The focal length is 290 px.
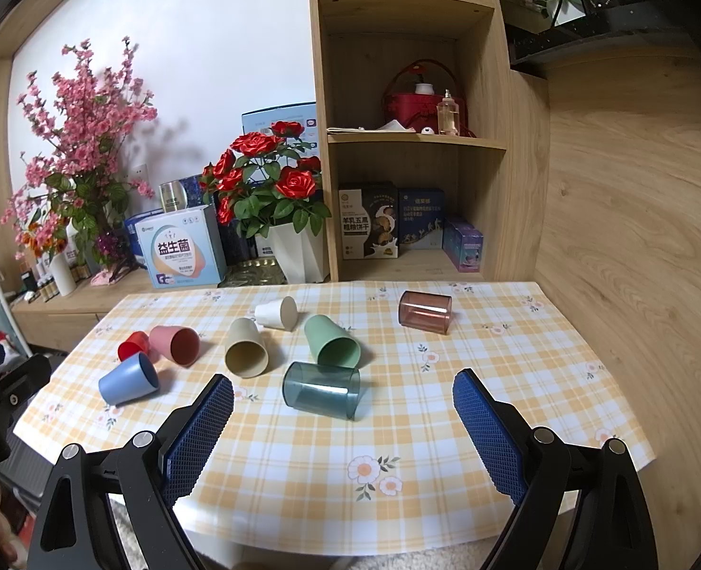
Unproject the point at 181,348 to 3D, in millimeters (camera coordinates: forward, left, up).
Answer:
(461, 306, -113)

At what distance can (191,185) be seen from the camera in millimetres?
783

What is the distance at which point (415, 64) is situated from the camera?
655mm

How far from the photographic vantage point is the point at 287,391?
1.161 feet

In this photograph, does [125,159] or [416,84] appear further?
[125,159]

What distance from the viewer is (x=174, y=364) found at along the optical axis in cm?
46.4

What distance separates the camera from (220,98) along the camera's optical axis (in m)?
0.801

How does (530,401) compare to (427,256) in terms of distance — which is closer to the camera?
(530,401)

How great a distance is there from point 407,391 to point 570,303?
44.1 centimetres

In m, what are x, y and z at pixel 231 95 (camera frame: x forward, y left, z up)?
(0.799, 0.399, 0.660)

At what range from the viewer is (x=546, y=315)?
1.792ft

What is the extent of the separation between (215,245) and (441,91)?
32.52 inches

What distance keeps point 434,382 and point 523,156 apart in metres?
0.543

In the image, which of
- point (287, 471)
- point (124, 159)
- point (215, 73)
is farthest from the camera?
point (124, 159)

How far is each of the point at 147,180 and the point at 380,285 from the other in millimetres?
1015

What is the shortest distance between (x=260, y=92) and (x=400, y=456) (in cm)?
105.0

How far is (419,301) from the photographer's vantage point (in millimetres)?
519

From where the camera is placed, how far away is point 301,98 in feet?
2.668

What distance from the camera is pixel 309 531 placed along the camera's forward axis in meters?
0.222

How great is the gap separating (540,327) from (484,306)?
13.7cm

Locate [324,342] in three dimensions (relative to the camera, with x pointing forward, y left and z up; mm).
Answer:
(413, 36, -81)

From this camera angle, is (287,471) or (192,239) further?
(192,239)

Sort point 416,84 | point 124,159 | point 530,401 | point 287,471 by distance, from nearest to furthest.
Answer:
point 287,471
point 530,401
point 416,84
point 124,159
